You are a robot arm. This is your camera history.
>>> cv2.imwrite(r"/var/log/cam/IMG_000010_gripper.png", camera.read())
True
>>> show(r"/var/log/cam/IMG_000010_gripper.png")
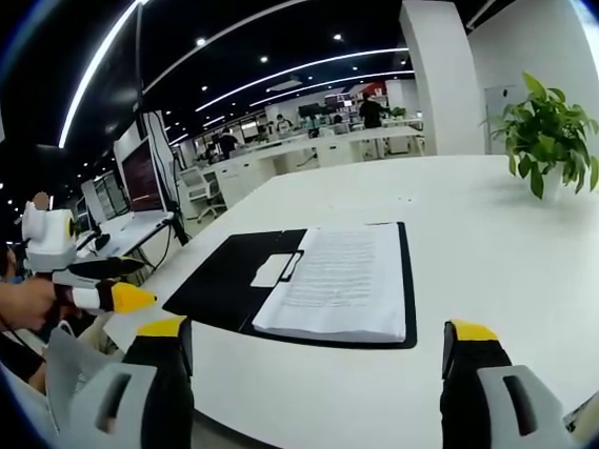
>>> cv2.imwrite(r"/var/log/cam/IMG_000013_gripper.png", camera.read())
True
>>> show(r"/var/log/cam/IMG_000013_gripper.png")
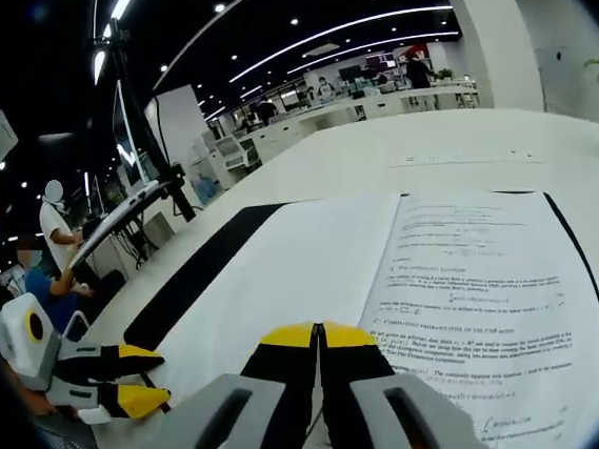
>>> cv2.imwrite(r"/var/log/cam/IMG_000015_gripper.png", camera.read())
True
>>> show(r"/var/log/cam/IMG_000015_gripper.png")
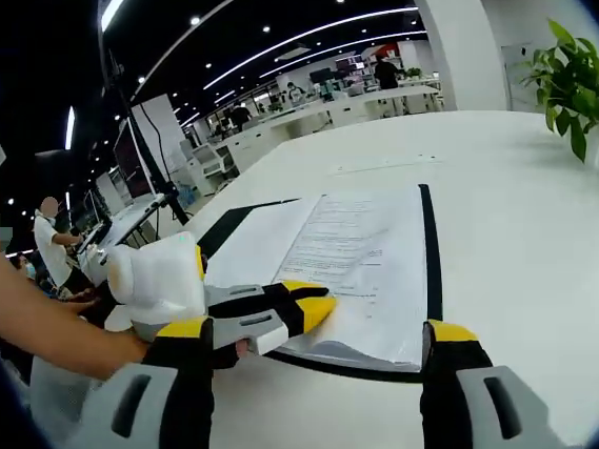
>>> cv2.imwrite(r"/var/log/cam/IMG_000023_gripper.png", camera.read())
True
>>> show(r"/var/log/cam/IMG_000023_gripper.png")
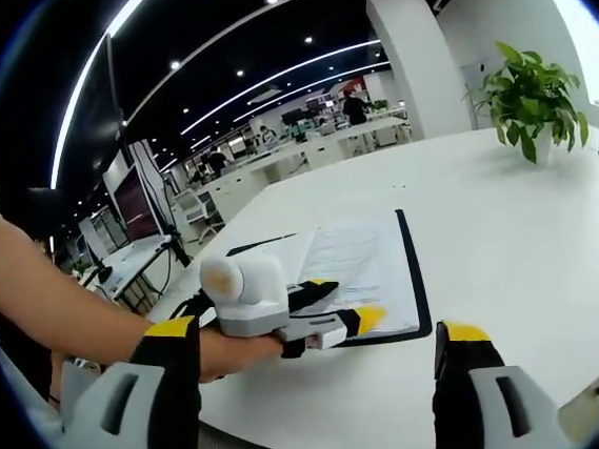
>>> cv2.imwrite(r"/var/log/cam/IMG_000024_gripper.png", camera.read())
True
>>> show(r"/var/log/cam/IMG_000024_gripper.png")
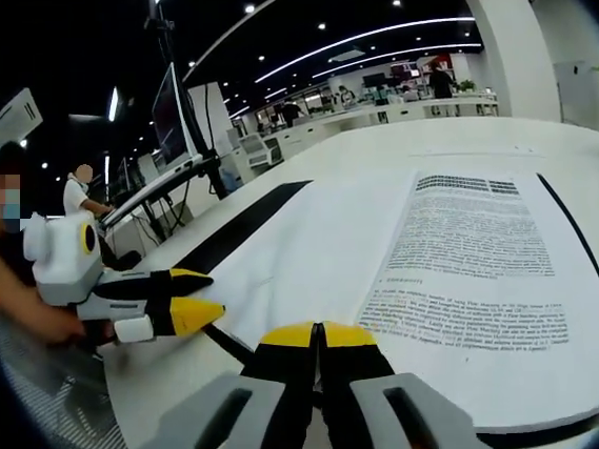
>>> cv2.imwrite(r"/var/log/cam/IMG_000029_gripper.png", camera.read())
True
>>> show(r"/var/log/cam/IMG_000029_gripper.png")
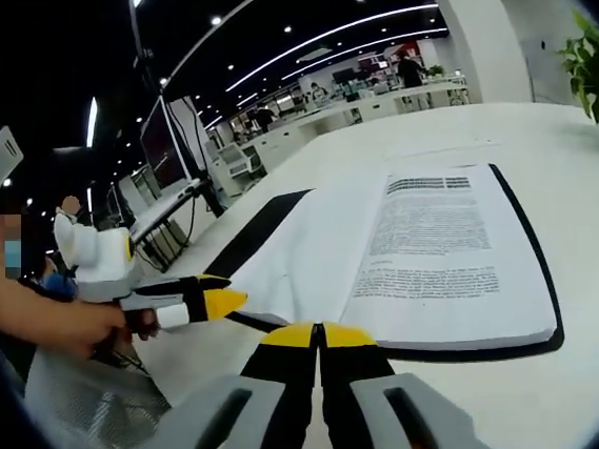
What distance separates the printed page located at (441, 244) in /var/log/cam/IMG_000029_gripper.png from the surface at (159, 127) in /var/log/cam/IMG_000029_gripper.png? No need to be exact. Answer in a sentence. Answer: Measured point to point, the printed page located at (441, 244) in /var/log/cam/IMG_000029_gripper.png and the surface at (159, 127) in /var/log/cam/IMG_000029_gripper.png are 64 centimeters apart.
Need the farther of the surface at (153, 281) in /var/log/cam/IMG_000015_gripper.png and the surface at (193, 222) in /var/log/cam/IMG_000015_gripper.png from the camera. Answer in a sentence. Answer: From the camera's viewpoint, the farther of the surface at (153, 281) in /var/log/cam/IMG_000015_gripper.png and the surface at (193, 222) in /var/log/cam/IMG_000015_gripper.png is the surface at (193, 222) in /var/log/cam/IMG_000015_gripper.png.
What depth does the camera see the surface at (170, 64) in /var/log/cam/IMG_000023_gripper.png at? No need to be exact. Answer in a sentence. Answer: The estimated depth of the surface at (170, 64) in /var/log/cam/IMG_000023_gripper.png from the camera is 213 centimeters.
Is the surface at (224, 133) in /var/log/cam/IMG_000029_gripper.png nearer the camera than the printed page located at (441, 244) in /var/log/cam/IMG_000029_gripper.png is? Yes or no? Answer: no
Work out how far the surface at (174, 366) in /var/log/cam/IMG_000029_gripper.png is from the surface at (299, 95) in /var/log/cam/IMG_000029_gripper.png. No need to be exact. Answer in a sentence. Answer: The distance of the surface at (174, 366) in /var/log/cam/IMG_000029_gripper.png from the surface at (299, 95) in /var/log/cam/IMG_000029_gripper.png is about 641 centimeters.
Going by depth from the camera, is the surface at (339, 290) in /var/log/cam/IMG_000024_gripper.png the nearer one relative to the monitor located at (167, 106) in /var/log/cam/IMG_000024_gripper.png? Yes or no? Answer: yes
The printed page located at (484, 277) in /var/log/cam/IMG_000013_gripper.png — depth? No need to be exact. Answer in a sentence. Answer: Relative to the camera, the printed page located at (484, 277) in /var/log/cam/IMG_000013_gripper.png sits at a depth of 11 centimeters.
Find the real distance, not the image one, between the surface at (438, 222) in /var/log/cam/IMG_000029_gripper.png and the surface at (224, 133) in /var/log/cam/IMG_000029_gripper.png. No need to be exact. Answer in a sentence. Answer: The direct distance between the surface at (438, 222) in /var/log/cam/IMG_000029_gripper.png and the surface at (224, 133) in /var/log/cam/IMG_000029_gripper.png works out to 606 centimeters.
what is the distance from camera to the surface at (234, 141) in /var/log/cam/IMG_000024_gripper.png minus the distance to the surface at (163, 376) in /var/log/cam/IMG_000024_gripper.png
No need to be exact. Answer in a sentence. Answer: The surface at (234, 141) in /var/log/cam/IMG_000024_gripper.png is more remote from the camera than the surface at (163, 376) in /var/log/cam/IMG_000024_gripper.png by 351 centimeters.
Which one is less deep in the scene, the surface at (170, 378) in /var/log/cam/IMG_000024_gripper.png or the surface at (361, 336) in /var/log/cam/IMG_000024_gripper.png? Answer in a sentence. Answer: Checking the surface at (170, 378) in /var/log/cam/IMG_000024_gripper.png against the surface at (361, 336) in /var/log/cam/IMG_000024_gripper.png, the one with less depth is the surface at (361, 336) in /var/log/cam/IMG_000024_gripper.png.
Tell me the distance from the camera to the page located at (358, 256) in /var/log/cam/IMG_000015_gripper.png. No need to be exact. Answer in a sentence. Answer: Measured from the camera, the page located at (358, 256) in /var/log/cam/IMG_000015_gripper.png is 25 centimeters away.
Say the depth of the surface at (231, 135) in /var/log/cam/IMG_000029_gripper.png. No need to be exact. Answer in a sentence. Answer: The camera is separated from the surface at (231, 135) in /var/log/cam/IMG_000029_gripper.png by 540 centimeters.
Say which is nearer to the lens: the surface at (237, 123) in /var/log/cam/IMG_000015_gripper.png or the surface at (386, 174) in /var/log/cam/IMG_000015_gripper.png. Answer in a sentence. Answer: Of the surface at (237, 123) in /var/log/cam/IMG_000015_gripper.png and the surface at (386, 174) in /var/log/cam/IMG_000015_gripper.png, the camera is closer to the surface at (386, 174) in /var/log/cam/IMG_000015_gripper.png.
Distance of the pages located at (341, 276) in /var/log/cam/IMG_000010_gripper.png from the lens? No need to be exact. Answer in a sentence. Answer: The distance between the camera and the pages located at (341, 276) in /var/log/cam/IMG_000010_gripper.png comes out to 35 centimeters.
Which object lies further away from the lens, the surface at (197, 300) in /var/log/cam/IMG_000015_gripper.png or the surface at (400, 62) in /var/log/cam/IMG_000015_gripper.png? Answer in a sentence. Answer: Between the surface at (400, 62) in /var/log/cam/IMG_000015_gripper.png and the surface at (197, 300) in /var/log/cam/IMG_000015_gripper.png, the one that lies farther from the camera is the surface at (400, 62) in /var/log/cam/IMG_000015_gripper.png.
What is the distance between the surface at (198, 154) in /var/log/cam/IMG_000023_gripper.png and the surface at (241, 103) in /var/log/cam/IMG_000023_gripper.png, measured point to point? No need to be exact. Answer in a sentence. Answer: The distance of the surface at (198, 154) in /var/log/cam/IMG_000023_gripper.png from the surface at (241, 103) in /var/log/cam/IMG_000023_gripper.png is about 187 centimeters.
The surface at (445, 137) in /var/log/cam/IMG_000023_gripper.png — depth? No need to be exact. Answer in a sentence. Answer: The z-distance from the camera to the surface at (445, 137) in /var/log/cam/IMG_000023_gripper.png is 86 centimeters.
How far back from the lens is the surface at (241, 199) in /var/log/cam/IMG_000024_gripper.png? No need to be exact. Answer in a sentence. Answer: The estimated depth of the surface at (241, 199) in /var/log/cam/IMG_000024_gripper.png from the camera is 50 centimeters.
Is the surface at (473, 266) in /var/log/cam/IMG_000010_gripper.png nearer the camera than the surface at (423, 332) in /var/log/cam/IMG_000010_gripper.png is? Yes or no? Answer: no
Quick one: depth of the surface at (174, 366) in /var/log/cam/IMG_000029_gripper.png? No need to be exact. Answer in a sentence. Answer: The distance from the camera to the surface at (174, 366) in /var/log/cam/IMG_000029_gripper.png is 21 centimeters.
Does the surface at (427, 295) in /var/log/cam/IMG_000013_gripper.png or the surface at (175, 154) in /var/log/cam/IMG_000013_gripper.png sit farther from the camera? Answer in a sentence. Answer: Between the surface at (427, 295) in /var/log/cam/IMG_000013_gripper.png and the surface at (175, 154) in /var/log/cam/IMG_000013_gripper.png, the object deeper in the scene is the surface at (175, 154) in /var/log/cam/IMG_000013_gripper.png.
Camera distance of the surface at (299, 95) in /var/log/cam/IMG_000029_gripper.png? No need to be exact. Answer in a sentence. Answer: The distance between the camera and the surface at (299, 95) in /var/log/cam/IMG_000029_gripper.png comes out to 542 centimeters.
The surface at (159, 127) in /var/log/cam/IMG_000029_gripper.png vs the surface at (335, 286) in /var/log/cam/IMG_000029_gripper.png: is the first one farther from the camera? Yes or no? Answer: yes
